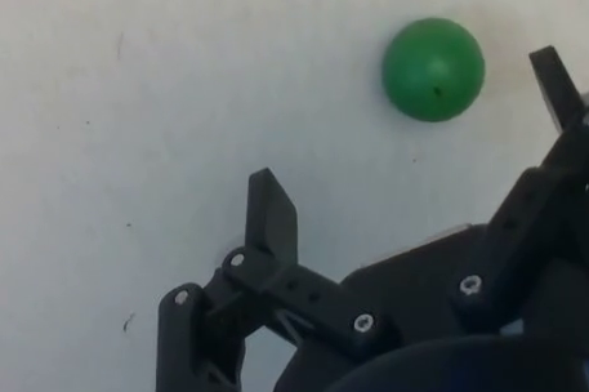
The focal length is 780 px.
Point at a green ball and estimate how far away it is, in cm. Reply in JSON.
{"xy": [433, 62], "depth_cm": 32.3}
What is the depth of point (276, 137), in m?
0.387
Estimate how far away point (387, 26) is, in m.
0.352
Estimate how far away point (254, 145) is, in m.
0.391
